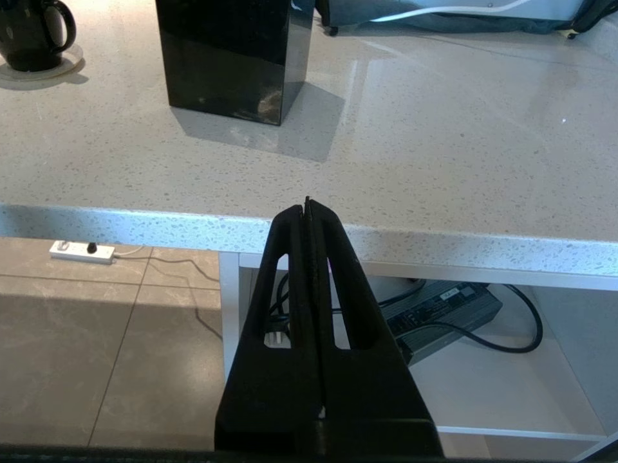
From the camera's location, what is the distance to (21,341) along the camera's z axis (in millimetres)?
990

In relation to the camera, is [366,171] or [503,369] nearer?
[366,171]

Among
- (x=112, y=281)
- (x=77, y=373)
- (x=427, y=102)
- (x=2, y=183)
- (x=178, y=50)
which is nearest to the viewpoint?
(x=2, y=183)

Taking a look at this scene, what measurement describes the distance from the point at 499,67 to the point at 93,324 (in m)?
1.06

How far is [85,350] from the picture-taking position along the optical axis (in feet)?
3.25

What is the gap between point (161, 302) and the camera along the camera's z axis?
3.629 ft

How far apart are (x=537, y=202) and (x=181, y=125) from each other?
0.35 m

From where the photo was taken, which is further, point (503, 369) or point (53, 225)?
point (503, 369)

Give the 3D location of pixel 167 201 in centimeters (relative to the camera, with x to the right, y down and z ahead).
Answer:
(-12.0, -2.5, 34.0)

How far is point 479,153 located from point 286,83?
21.3cm

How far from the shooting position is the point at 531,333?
0.81 m

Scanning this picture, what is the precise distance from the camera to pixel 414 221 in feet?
1.17

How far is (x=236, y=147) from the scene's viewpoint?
0.41 meters

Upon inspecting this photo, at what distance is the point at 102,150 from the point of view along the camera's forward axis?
1.246 ft

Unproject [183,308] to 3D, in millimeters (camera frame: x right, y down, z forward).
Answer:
(-345, 212, 1101)

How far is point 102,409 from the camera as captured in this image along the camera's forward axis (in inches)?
35.75

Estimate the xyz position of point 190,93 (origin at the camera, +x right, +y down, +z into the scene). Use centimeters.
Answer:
(-12.9, -15.0, 43.9)

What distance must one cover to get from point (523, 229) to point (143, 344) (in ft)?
3.08

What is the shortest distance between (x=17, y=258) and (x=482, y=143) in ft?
4.17

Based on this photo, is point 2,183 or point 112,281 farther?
point 112,281

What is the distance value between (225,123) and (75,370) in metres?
0.84

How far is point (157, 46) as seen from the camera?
56.1cm

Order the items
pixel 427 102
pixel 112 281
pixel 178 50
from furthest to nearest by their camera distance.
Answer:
pixel 112 281 → pixel 427 102 → pixel 178 50
